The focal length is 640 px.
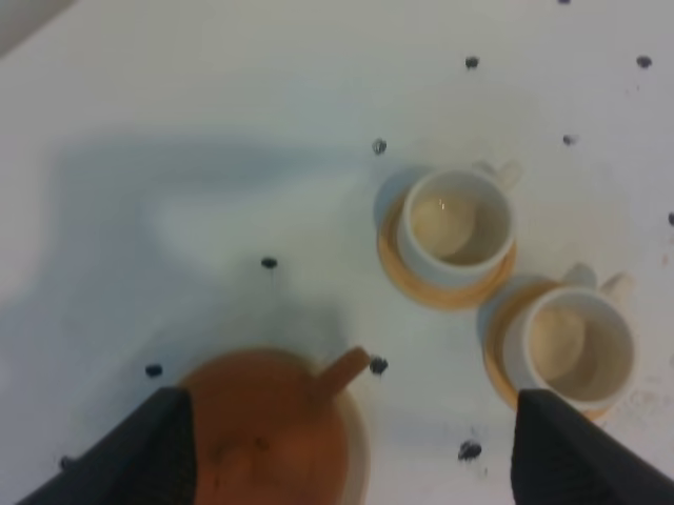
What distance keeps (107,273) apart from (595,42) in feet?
1.001

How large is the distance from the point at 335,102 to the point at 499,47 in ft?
0.335

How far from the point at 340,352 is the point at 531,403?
224 mm

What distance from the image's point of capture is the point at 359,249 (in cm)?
34.5

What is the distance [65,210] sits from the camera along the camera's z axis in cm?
34.9

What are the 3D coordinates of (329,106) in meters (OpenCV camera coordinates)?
(-0.004, -0.082, 0.367)

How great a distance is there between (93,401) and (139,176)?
0.398ft

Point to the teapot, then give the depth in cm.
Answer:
(269, 431), 25.2 cm

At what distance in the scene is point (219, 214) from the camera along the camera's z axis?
1.147 ft

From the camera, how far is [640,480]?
0.083 meters

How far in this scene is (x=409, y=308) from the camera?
33.7 cm

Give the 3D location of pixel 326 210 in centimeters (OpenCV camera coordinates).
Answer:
(-0.5, -2.1, 35.0)

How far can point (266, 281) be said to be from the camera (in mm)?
339

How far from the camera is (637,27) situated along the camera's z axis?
1.248 feet

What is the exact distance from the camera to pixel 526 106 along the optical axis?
36.8cm

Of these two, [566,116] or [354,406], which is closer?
[354,406]

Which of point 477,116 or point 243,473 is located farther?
point 477,116
